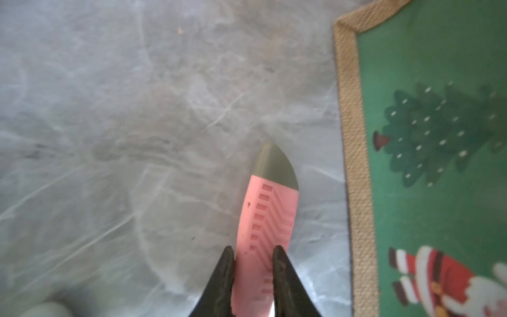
Q: which direction should the robot hand go, and how much, to face the knife at x=270, y=209 straight on
Tell me briefly.
A: Move the gripper 1.0 centimetres right and 2.2 centimetres up.
Q: How far apart sideways are the gripper tips and the pouch at x=439, y=192, and in what direction? Tell me briefly.
A: Roughly 10.1 centimetres right for the pouch at x=439, y=192.
Q: camera image wise should i go up or down to be aiming at the pouch at x=439, y=192
Tell me briefly.
A: Go up to aim at the pouch at x=439, y=192.
